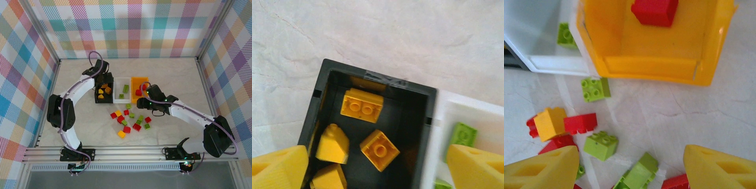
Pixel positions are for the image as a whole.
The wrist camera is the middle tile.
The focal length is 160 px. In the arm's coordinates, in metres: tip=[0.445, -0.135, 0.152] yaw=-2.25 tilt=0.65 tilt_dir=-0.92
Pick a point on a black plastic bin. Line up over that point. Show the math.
Black plastic bin: pixel (347, 68)
Going straight down, the gripper lands at: (360, 135)
Gap right in the picture: about -0.019 m
Gap up in the picture: about 0.070 m
Picture right, in the arm's axes = (cos(yaw), sin(yaw)) = (cos(-2.25), sin(-2.25)) = (-0.628, -0.778)
Picture up, in the arm's axes = (-sin(yaw), cos(yaw)) = (0.778, -0.628)
Move = gap right * picture right + gap up * picture up = -0.019 * (-0.628, -0.778) + 0.070 * (0.778, -0.628) = (0.066, -0.029) m
Target = tip + move = (0.445, -0.135) + (0.066, -0.029) = (0.511, -0.164) m
Length of the move = sqrt(0.066^2 + (-0.029)^2) = 0.072 m
Lined up before the move (within 0.02 m)? 0.072 >= 0.02, so no
